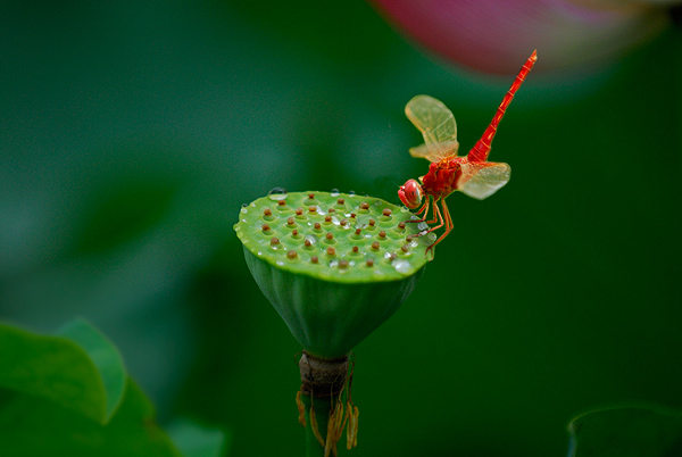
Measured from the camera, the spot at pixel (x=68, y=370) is 24.2 cm away.
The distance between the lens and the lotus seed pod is 23.6 cm.
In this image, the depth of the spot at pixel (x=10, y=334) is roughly 23.3 cm.
